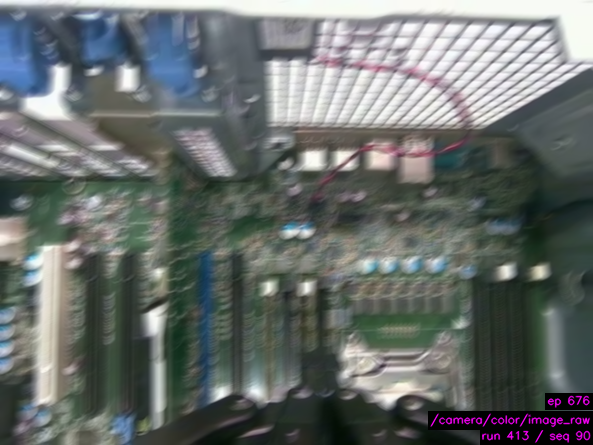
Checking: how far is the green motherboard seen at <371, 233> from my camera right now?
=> about 0.222 meters
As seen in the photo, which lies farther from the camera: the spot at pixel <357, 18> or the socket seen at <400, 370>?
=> the socket seen at <400, 370>
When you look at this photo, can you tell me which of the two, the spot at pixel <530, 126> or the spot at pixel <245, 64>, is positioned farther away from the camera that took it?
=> the spot at pixel <530, 126>
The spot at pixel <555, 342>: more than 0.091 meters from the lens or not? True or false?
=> true
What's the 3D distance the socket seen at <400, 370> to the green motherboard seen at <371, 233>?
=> about 0.082 meters
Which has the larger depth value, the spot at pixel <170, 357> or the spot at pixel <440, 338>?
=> the spot at pixel <440, 338>
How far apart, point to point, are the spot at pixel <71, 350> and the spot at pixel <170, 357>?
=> about 0.102 meters
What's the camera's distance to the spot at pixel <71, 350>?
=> about 0.209 meters
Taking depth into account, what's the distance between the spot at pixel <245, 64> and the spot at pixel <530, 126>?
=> about 0.138 meters
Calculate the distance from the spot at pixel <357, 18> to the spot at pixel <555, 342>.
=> about 0.235 meters
